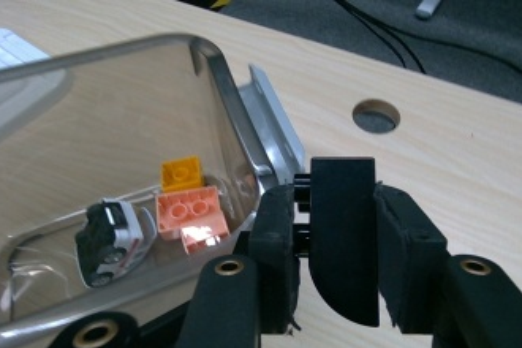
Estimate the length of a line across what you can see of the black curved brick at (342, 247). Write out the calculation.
Actual size ≈ 4.7 cm
Edges: (341, 156), (344, 316)
Size in the image = √((344 − 341)² + (316 − 156)²) = 160 px
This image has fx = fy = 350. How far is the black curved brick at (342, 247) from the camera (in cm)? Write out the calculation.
Distance from the camera = focal length × actual size / size in the image = 350 × 4.7 / 160 = 10.3 cm
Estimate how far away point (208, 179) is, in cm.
31.3
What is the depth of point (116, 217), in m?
0.233
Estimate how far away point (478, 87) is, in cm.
130.4
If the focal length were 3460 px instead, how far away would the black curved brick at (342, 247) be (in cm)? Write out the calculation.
Distance from the camera = focal length × actual size / size in the image = 3460 × 4.7 / 160 = 101.6 cm
